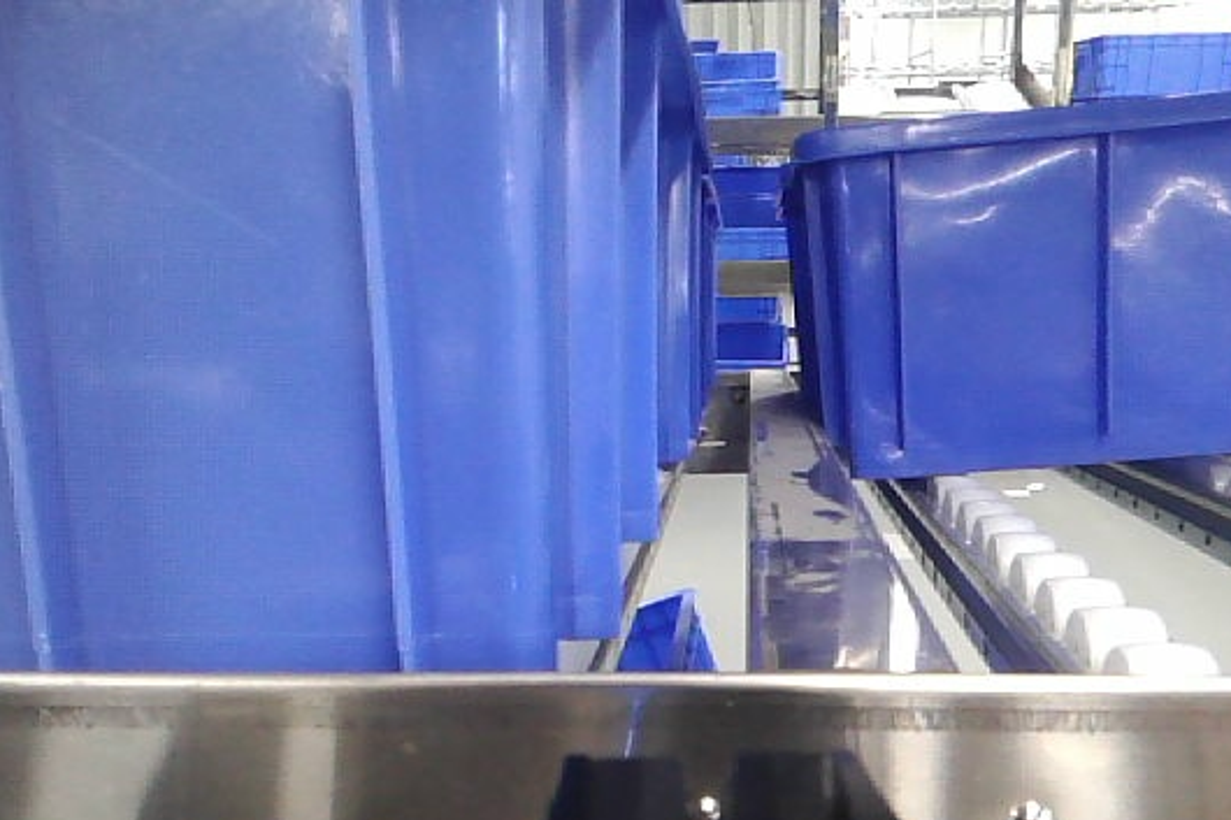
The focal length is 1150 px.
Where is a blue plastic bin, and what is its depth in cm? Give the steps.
Position in the image: (1111, 279)
Opposite edges: (1114, 104), (1140, 456)
Size in the image = √((1140 − 1114)² + (456 − 104)²) = 353 px
True size ≈ 17.7 cm
Depth = focal length × true size / size in the image = 1150 × 17.7 / 353 = 57.7 cm
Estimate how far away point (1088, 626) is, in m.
0.34
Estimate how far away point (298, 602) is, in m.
0.22
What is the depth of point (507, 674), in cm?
22.3
